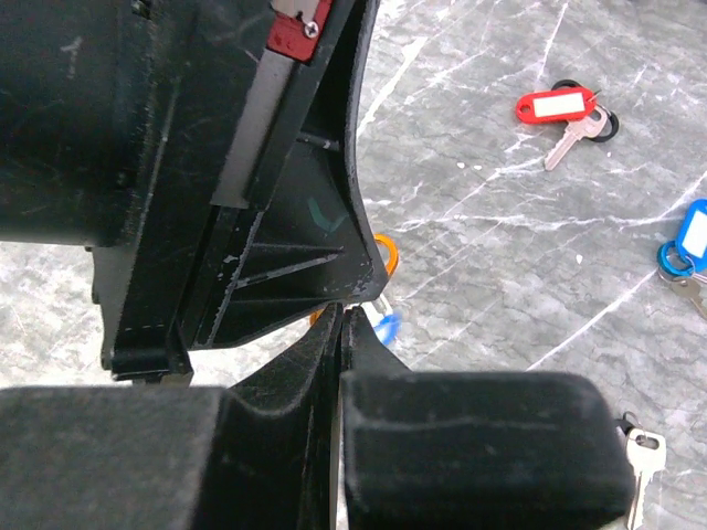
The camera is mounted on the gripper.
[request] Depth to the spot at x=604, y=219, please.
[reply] About 27.2 centimetres.
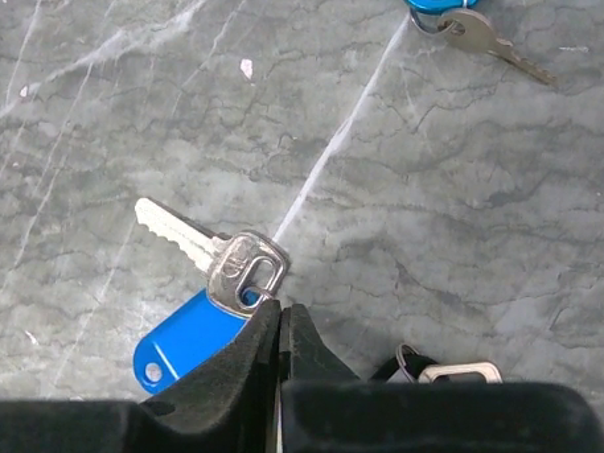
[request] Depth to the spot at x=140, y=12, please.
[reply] About 15.9 centimetres.
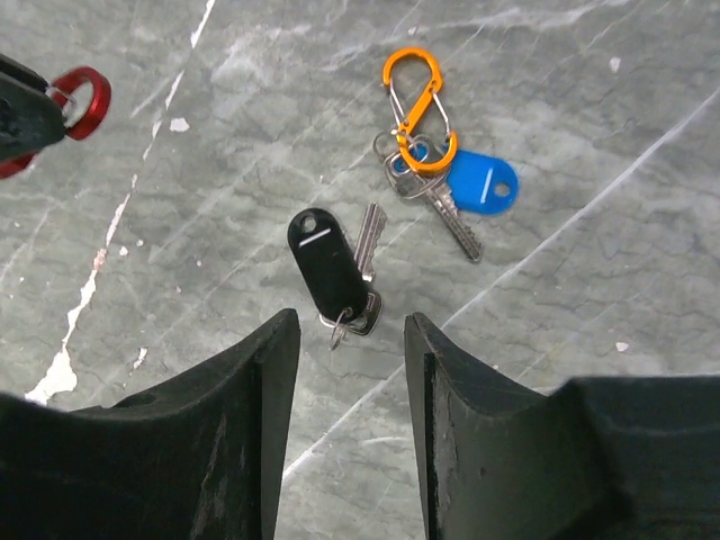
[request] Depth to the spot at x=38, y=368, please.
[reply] About 19.9 centimetres.
